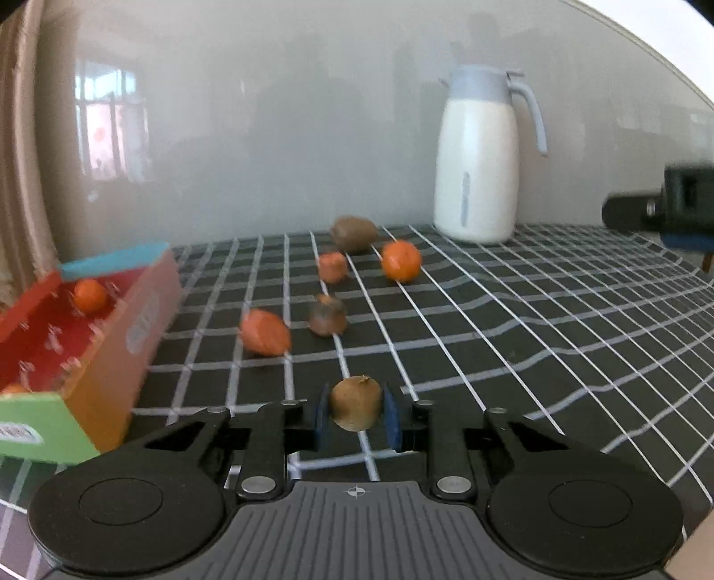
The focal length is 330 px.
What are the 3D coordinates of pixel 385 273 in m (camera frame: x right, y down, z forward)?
(0.029, -0.037, 0.347)

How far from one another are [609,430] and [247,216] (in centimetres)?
53.9

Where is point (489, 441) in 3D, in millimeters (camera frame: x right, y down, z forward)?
(38, 38, 87)

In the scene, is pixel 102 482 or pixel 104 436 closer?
pixel 102 482

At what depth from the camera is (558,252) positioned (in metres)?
0.44

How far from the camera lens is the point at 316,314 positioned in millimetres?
259

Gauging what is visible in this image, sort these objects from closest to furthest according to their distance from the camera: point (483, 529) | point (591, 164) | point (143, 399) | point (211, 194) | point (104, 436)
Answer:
1. point (483, 529)
2. point (104, 436)
3. point (143, 399)
4. point (211, 194)
5. point (591, 164)

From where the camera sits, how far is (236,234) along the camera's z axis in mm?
517

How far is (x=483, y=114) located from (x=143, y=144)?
524 mm

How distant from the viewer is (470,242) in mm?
460

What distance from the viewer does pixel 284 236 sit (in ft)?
1.62

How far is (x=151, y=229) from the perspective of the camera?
484 mm

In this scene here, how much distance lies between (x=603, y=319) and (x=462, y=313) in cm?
15.9

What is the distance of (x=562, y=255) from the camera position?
1.409 ft

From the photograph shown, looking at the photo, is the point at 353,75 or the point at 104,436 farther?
the point at 353,75

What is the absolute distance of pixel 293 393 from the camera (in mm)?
207

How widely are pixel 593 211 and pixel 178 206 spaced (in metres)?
0.84
